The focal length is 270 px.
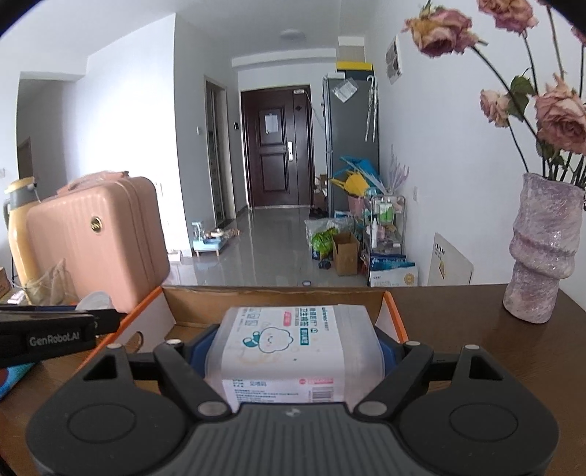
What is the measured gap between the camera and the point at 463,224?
99.2cm

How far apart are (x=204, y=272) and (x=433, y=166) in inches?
83.10

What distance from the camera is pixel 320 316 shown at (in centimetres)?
12.9

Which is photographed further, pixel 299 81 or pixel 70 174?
pixel 299 81

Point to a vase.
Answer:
[541, 249]

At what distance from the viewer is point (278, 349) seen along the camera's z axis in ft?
0.37

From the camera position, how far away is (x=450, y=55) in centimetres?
78.4

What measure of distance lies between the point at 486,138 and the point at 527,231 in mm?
665

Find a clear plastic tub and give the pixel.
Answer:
[289,347]

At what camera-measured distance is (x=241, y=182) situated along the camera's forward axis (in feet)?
14.31

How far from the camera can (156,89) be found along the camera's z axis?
6.743ft

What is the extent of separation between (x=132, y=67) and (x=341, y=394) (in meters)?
3.32

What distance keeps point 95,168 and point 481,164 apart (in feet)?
11.58

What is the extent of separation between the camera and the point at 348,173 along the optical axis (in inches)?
102.08

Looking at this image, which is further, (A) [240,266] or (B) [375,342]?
(A) [240,266]

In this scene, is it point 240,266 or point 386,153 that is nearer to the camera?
point 386,153

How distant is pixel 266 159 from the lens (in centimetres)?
442.3

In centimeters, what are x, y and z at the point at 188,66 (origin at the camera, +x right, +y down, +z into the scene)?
(-116.1, -218.1, 223.5)

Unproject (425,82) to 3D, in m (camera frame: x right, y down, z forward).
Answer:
(0.732, -1.018, 1.144)
